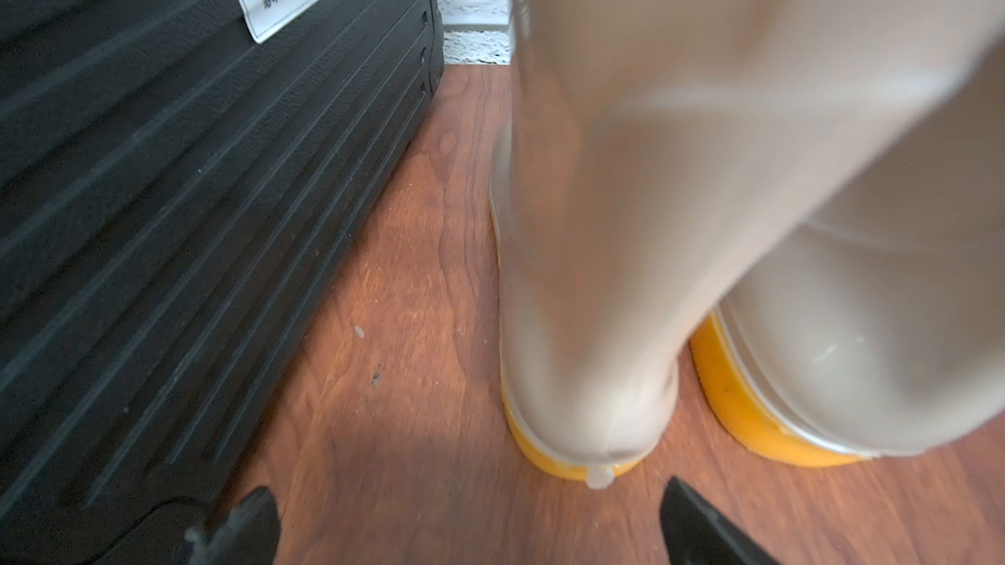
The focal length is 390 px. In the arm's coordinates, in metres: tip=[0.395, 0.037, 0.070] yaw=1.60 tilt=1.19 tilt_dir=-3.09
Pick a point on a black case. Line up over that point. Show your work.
Black case: at (158, 169)
Spot straight below the gripper: (482, 540)
Gap right in the image ~ -0.079 m
Gap up in the image ~ 0.062 m
Image right, in the arm's axes = (cos(yaw), sin(yaw)) = (cos(1.60), sin(1.60)) = (-0.029, 1.000)
Image up, in the arm's axes = (-sin(yaw), cos(yaw)) = (-1.000, -0.029)
Move = gap right * image right + gap up * image up = -0.079 * (-0.029, 1.000) + 0.062 * (-1.000, -0.029) = (-0.060, -0.081) m
Target = tip + move = (0.395, 0.037) + (-0.060, -0.081) = (0.335, -0.044) m
Distance to move = sqrt((-0.060)**2 + (-0.081)**2) = 0.101 m
Lined up before moving (within 0.02 m)? 0.101 >= 0.02, so no
